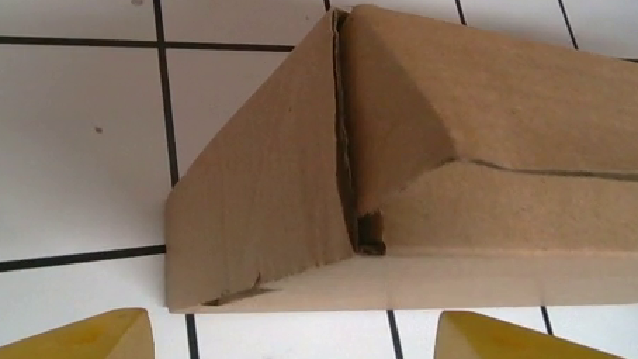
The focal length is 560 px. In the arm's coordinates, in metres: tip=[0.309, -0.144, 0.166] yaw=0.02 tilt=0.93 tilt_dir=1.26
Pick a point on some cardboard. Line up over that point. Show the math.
Cardboard: pixel (420, 162)
Where the gripper would land: (139, 353)
Offset right in the image ≈ 0.011 m
Offset up in the image ≈ 0.025 m
Image right, in the arm's axes = (cos(yaw), sin(yaw)) = (cos(0.02), sin(0.02)) = (1.000, 0.020)
Image up, in the arm's axes = (-sin(yaw), cos(yaw)) = (-0.020, 1.000)
Move = offset right × image right + offset up × image up = 0.011 × (1.000, 0.020) + 0.025 × (-0.020, 1.000) = (0.010, 0.025) m
Target = tip + move = (0.309, -0.144) + (0.010, 0.025) = (0.319, -0.119) m
Distance to move = √(0.010² + 0.025²) = 0.027 m
Lined up to begin with (within 0.02 m)? 0.027 ≥ 0.02, so no
